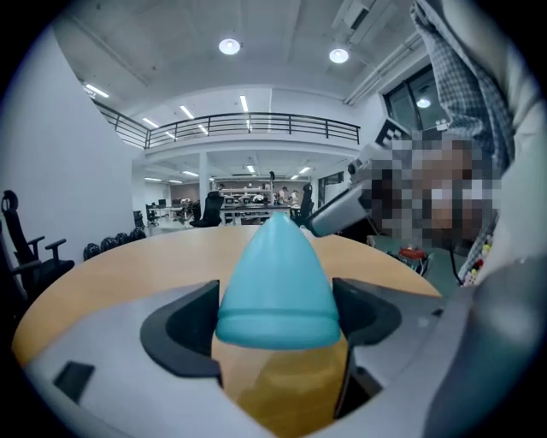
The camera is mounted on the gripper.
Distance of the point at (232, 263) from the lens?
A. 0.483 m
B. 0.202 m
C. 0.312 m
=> C
